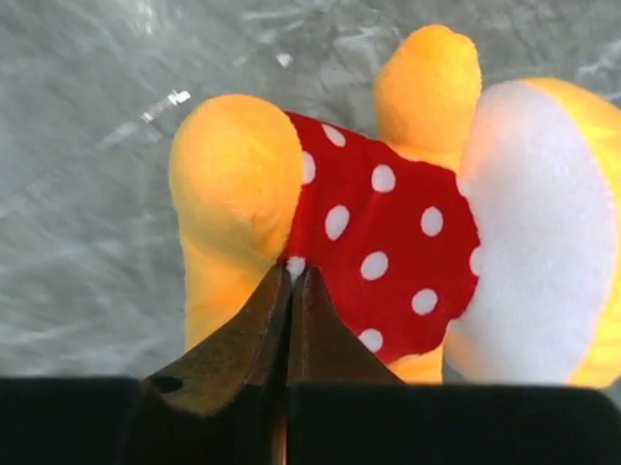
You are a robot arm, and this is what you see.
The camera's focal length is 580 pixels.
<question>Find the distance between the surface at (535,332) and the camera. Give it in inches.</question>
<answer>6.6 inches.</answer>
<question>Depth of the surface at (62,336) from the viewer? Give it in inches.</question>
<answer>9.0 inches.</answer>
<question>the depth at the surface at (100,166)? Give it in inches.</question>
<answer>8.7 inches.</answer>
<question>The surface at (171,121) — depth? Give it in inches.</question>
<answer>8.9 inches.</answer>
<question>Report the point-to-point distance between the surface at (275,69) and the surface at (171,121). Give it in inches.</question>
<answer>1.9 inches.</answer>
